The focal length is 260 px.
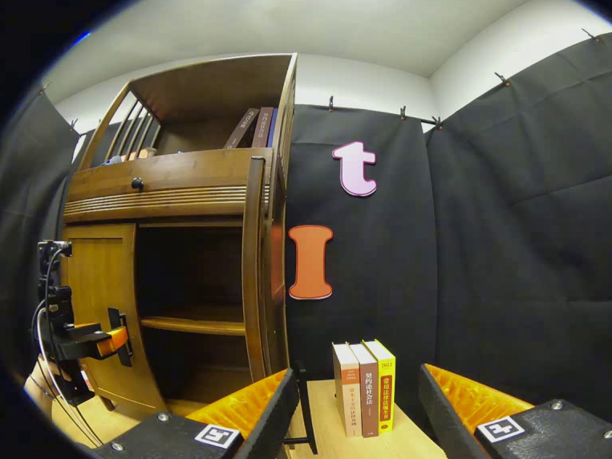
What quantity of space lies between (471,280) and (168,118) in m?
1.422

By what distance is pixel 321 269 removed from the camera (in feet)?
2.937

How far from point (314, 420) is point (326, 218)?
2.587 feet

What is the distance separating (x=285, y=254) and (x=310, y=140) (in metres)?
0.574

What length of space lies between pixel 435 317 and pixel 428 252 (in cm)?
31.4

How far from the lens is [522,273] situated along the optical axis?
1.836 feet

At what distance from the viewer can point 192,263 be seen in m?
0.819

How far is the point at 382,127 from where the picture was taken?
44.92 inches

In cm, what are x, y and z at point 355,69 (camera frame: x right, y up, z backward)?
(37.2, 173.5, -194.4)

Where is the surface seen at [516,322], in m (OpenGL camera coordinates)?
(0.634, -0.319, -0.530)

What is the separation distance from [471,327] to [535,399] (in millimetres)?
413

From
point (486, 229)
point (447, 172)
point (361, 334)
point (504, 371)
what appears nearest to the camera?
point (504, 371)

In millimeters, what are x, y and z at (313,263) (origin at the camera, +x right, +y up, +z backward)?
(24, -136, -891)

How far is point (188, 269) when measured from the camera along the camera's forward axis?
32.01 inches

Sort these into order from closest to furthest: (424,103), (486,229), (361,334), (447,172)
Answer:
1. (486,229)
2. (361,334)
3. (447,172)
4. (424,103)

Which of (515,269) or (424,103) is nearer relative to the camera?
(515,269)

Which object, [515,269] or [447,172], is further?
[447,172]

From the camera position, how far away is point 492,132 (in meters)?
0.749

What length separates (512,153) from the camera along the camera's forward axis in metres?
0.648

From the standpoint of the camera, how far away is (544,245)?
0.498 meters

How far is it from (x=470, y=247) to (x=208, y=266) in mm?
966

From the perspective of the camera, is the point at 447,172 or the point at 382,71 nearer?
the point at 447,172

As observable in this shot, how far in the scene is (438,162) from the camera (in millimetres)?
1080
